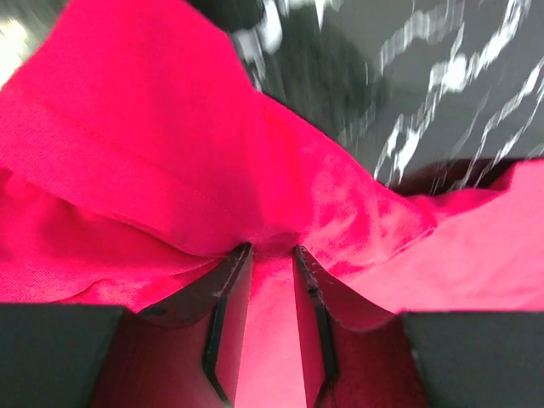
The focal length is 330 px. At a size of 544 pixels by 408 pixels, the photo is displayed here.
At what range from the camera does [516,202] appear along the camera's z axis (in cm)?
21.4

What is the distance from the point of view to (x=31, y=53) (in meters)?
0.089

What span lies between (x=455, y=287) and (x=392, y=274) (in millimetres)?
76

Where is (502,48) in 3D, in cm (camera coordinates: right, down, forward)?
(10.7, -7.4, 15.2)

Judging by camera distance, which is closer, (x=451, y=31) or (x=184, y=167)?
(x=184, y=167)

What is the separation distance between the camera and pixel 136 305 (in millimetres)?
140

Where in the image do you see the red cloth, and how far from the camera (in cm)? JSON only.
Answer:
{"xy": [127, 127], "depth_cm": 10.3}

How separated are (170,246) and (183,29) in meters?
0.076

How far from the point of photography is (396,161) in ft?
0.535

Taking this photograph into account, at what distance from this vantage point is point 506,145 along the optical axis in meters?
0.191

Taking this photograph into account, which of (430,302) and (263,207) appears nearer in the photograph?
(263,207)

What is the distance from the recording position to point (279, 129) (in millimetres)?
125

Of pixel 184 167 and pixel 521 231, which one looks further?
pixel 521 231

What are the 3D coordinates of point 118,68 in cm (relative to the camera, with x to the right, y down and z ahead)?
(-4.5, -4.0, 9.6)

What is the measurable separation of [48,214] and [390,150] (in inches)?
5.59

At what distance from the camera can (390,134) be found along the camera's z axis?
6.00 inches

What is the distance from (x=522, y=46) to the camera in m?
0.156

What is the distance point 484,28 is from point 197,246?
0.153 meters
